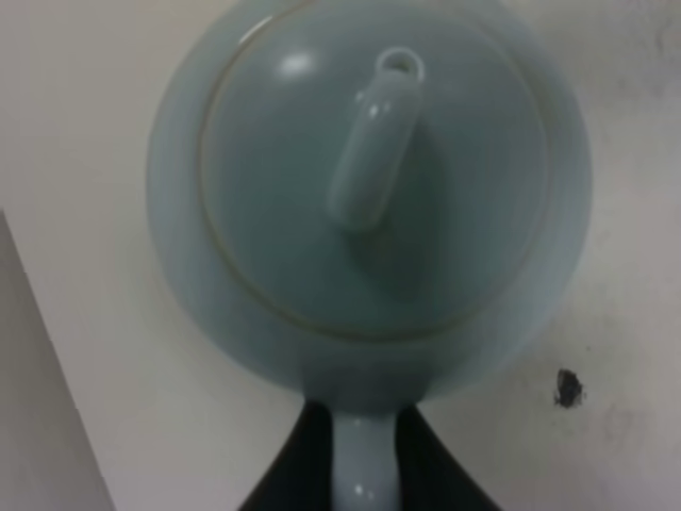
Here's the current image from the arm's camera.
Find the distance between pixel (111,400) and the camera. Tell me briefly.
Maybe 0.348 meters.
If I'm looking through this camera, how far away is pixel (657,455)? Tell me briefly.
Looks like 0.212 meters.
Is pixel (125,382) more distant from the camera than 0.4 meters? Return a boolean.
false
